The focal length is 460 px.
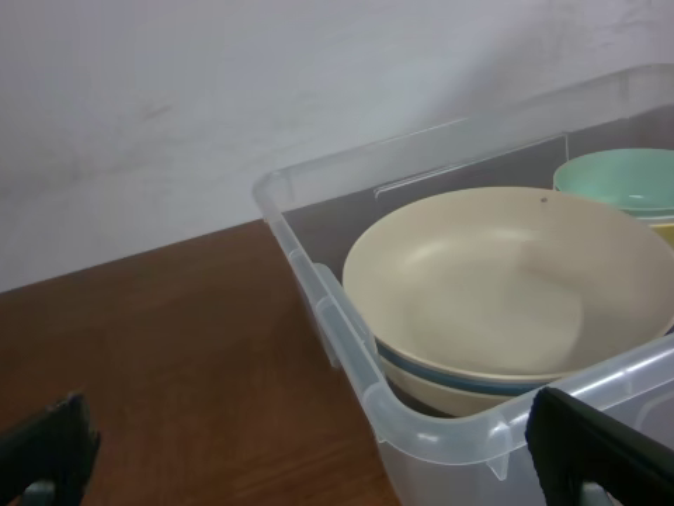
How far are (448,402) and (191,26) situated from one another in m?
0.487

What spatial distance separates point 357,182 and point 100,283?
363mm

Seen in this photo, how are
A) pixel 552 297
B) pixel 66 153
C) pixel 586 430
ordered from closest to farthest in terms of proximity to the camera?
pixel 586 430 < pixel 552 297 < pixel 66 153

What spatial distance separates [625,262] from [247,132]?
0.437 meters

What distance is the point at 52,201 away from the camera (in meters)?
0.550

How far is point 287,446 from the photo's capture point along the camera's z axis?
29.5 cm

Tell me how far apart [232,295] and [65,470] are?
0.388 metres

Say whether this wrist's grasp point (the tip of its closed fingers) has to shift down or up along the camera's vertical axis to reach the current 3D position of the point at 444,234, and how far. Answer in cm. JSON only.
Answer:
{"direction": "up", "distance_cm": 5.0}

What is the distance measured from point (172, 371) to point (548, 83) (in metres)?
0.620

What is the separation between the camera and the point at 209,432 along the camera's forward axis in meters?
0.316

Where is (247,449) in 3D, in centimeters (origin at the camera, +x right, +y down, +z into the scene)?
(-5.9, 12.9, 29.7)

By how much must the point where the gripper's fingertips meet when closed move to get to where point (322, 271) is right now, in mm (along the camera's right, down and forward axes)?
(-3, -24, 136)

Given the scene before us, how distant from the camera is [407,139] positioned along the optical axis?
1.238ft

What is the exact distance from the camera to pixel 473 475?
0.140m

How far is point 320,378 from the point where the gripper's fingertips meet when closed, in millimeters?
255

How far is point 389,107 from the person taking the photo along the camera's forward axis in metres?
0.612

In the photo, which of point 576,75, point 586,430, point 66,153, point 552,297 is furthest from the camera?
point 576,75

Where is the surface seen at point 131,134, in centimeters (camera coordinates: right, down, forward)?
(-25.1, -14.5, 54.3)

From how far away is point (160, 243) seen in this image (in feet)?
1.998

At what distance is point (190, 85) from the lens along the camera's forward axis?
537 millimetres

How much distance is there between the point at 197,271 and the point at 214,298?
0.071 m

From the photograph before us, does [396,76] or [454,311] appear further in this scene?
[396,76]

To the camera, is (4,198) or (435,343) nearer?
(435,343)

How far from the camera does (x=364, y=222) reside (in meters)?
0.396

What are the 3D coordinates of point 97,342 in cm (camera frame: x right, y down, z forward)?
(-23.6, 8.8, 43.5)

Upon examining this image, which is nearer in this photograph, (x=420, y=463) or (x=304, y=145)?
(x=420, y=463)

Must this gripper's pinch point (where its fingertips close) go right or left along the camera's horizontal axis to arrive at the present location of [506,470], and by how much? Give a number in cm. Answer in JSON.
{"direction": "right", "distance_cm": 5.7}
